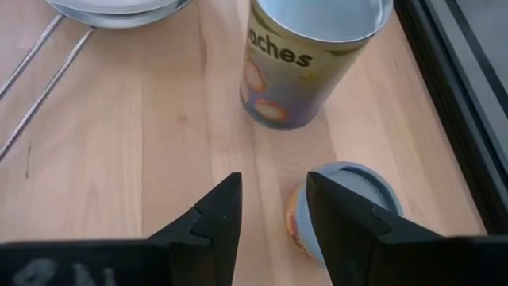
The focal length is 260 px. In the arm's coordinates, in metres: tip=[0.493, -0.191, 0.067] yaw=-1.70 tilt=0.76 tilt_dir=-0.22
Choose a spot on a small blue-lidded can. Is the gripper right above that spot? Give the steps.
Small blue-lidded can: at (368, 187)
Where the gripper would land: (259, 212)
Gap right in the image ≈ 0.067 m
Gap up in the image ≈ 0.012 m
Image right, in the arm's axes = (cos(yaw), sin(yaw)) = (cos(-1.70), sin(-1.70)) = (-0.129, -0.992)
Image up, in the arm's axes = (-sin(yaw), cos(yaw)) = (0.992, -0.129)
Move = gap right · image right + gap up · image up = 0.067 · (-0.129, -0.992) + 0.012 · (0.992, -0.129) = (0.003, -0.068) m
Target = tip + move = (0.493, -0.191) + (0.003, -0.068) = (0.496, -0.259) m
Length of the move = √(0.003² + (-0.068)²) = 0.068 m
Lined up (within 0.02 m)? 0.068 ≥ 0.02, so no
